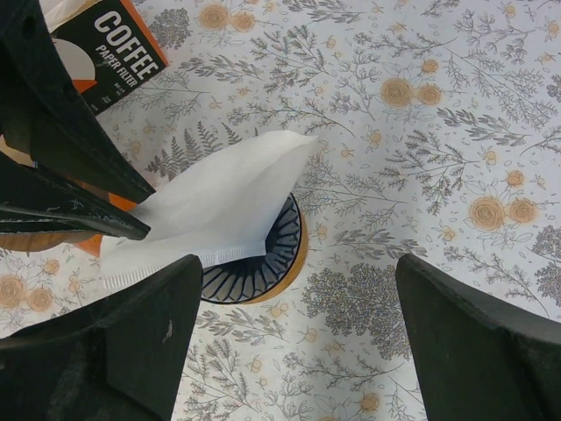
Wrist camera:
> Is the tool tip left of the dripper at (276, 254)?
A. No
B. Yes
A.
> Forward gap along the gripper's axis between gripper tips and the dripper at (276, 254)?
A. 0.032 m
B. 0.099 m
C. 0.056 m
C.
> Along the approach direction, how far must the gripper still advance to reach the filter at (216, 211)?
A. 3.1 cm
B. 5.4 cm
B.
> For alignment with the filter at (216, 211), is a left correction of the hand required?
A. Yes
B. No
A.
